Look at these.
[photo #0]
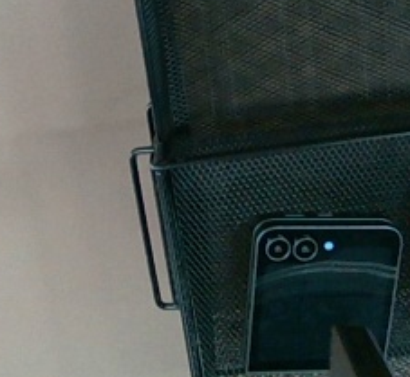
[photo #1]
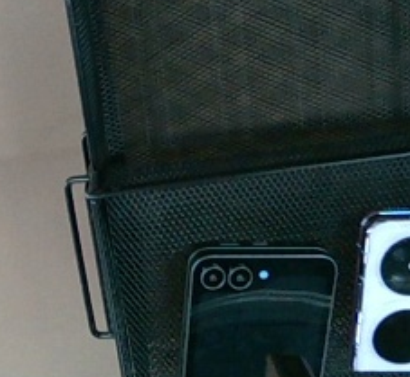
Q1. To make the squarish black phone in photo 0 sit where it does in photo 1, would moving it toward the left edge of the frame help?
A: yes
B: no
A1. A

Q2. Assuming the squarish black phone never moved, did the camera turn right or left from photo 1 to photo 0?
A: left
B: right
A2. A

